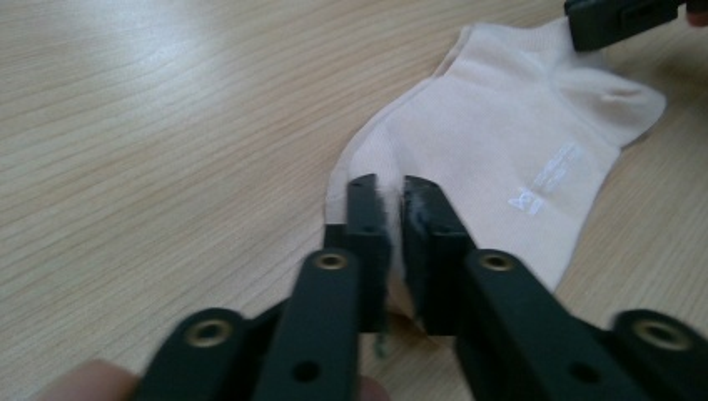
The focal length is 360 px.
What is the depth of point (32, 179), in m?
0.12
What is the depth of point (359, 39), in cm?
19.0
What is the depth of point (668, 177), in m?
0.17
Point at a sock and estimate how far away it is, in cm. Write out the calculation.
Position in the image: (501, 142)
Edges: (405, 92), (582, 223)
Apparent size = √((582 - 405)² + (223 - 92)²) = 220 px
Physical size ≈ 9.2 cm
Distance from the camera = focal length · physical size / apparent size = 360 · 9.2 / 220 = 15.1 cm
